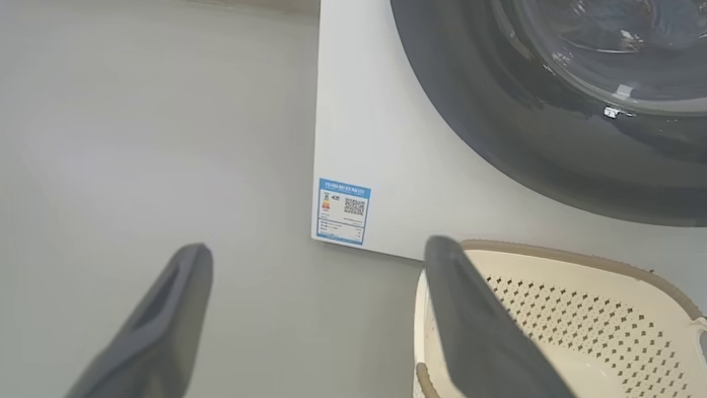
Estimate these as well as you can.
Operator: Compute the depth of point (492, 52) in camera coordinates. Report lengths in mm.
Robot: Looks like 457mm.
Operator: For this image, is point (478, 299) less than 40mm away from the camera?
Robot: no
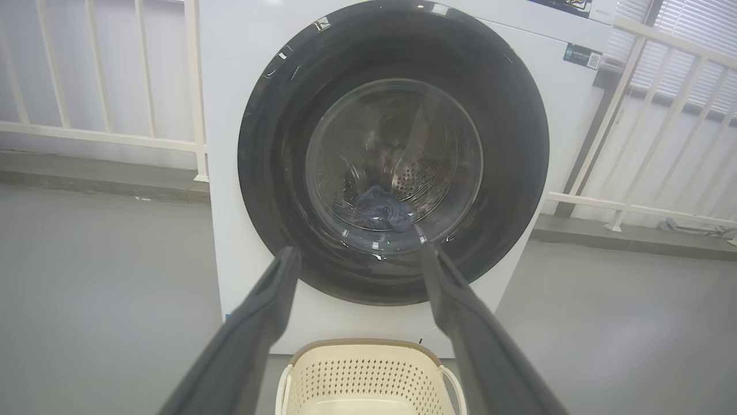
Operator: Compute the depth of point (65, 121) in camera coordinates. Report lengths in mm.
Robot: Looks like 1108mm.
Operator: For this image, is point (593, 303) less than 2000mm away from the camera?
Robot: yes
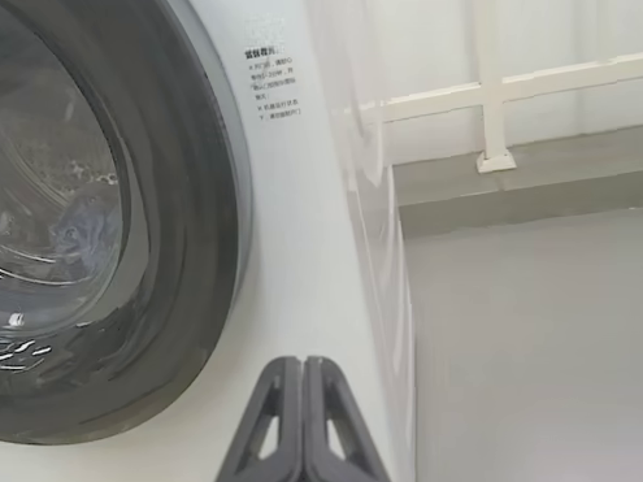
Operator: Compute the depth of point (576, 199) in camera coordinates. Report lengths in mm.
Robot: Looks like 1274mm.
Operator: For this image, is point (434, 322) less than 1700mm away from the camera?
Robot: yes
